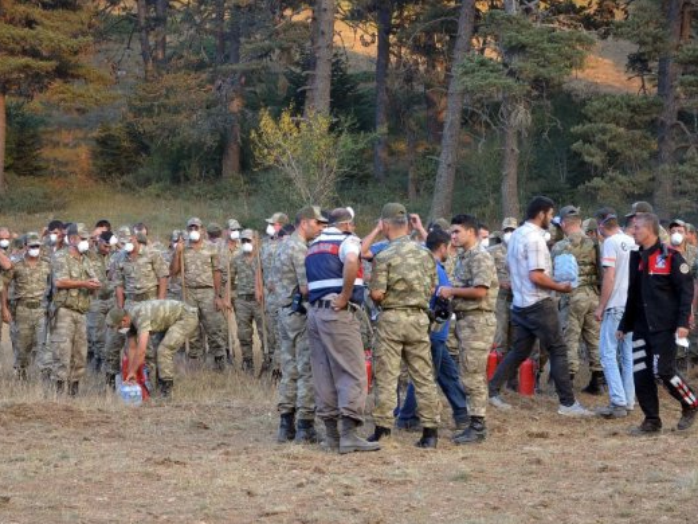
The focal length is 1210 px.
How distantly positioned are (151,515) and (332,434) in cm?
295

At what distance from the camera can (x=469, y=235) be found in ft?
39.1

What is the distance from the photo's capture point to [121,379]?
15.1 metres

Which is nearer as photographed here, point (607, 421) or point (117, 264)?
point (607, 421)

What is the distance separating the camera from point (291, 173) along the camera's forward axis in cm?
3206

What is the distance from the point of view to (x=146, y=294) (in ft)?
53.9

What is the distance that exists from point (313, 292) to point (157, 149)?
36.7m

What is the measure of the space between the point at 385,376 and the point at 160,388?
5.12 metres

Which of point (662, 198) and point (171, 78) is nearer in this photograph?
point (662, 198)

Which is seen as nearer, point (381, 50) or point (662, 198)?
point (662, 198)

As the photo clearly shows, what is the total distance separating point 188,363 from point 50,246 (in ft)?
9.14

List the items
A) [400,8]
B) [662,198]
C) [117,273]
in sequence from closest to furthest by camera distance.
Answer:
[117,273], [662,198], [400,8]

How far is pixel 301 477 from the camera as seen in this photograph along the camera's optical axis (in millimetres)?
9871

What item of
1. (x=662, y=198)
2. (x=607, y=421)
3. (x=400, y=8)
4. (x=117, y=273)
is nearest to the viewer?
(x=607, y=421)

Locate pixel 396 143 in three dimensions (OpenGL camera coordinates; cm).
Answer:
(187, 465, -4733)

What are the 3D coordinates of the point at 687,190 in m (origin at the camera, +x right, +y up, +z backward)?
(9.07, 1.92, -32.28)

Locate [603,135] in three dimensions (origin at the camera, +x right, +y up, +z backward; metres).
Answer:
(6.89, 3.44, -32.73)

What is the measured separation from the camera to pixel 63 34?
41807 mm

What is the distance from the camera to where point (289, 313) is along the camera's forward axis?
461 inches

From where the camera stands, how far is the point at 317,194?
32142 millimetres

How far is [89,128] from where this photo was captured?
176 feet

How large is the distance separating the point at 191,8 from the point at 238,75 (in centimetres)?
400

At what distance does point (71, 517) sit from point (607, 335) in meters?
6.83
